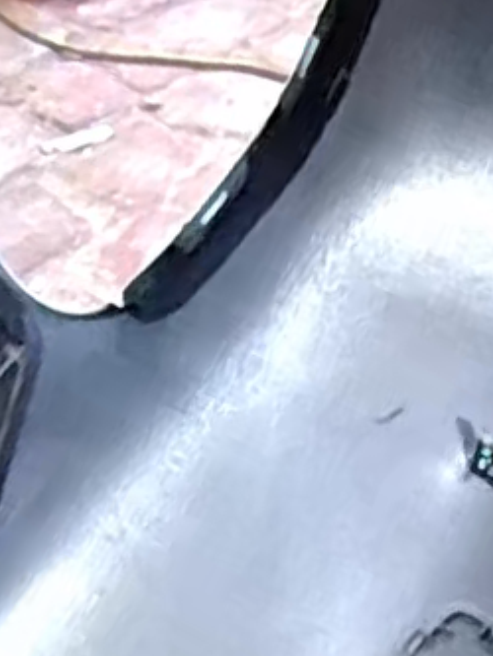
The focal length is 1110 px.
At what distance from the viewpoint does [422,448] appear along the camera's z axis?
572mm

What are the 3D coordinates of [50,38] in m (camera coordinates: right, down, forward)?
(-0.215, -0.318, 1.214)

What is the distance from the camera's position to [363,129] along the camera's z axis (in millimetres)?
641

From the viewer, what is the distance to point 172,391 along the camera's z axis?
63.5cm

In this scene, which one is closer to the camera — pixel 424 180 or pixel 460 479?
pixel 460 479

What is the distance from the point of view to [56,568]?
615mm

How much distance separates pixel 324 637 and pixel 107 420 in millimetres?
173

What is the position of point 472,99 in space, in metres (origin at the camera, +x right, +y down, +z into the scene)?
(0.127, -0.129, 0.614)

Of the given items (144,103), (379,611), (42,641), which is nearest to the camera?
(379,611)

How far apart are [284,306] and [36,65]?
0.653 m

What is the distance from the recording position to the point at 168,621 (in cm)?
58.4

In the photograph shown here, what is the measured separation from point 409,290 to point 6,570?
0.266 m

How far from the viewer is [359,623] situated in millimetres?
546

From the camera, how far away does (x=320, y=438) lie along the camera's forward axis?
597mm

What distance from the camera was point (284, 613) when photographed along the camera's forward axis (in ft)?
1.846

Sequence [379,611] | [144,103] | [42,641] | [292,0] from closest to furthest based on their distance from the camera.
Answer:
[379,611] → [42,641] → [144,103] → [292,0]

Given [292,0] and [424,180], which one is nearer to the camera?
[424,180]

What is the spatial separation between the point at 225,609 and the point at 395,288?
19.3 centimetres

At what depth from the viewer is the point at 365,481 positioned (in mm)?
577

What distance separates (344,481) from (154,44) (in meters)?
0.763

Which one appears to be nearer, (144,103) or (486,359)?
(486,359)

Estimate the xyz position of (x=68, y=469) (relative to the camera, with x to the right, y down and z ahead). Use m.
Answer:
(-0.098, 0.078, 0.627)

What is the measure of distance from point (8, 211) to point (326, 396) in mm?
520
